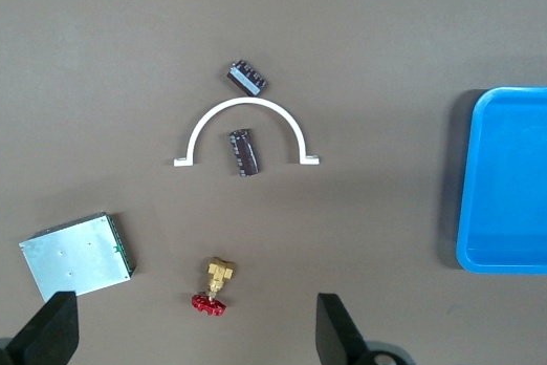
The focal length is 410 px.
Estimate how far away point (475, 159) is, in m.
0.55
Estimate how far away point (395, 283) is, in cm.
61.2
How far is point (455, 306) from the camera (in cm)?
61.9
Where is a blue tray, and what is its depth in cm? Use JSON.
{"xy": [506, 222], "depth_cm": 59.5}
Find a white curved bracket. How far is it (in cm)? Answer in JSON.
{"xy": [306, 159], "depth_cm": 55.8}
